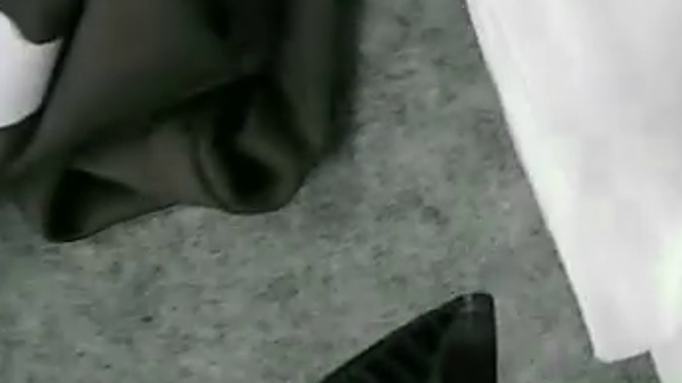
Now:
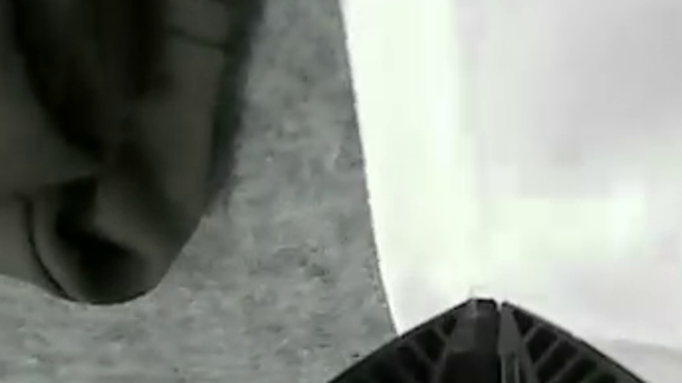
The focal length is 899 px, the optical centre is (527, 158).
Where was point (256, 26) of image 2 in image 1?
out of view
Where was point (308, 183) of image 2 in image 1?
[415, 122]
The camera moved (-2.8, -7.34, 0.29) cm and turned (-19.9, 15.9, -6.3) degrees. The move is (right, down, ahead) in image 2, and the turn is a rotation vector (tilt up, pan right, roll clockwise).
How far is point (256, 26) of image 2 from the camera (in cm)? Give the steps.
In image 1: out of view, so can't triangulate
Estimated depth ≈ 13.2 cm
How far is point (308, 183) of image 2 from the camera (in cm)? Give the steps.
In image 1: (415, 122)
Lens distortion: small
With the camera's turn undone = (415, 122) rotated by (19.9, -15.9, 6.3) degrees = (146, -258)
Shift in y = -258 - 183 = -441 px
Pixels from centre = -258 - 158 = -416 px
Depth = (focal length × move down - pixels from centre × move ahead) / shift = (899 × (-7.34) - (-416) × 0.29) / (-441) = (-6598.66 - (-120.64)) / (-441) = -6478.02 / (-441) = 14.7 cm
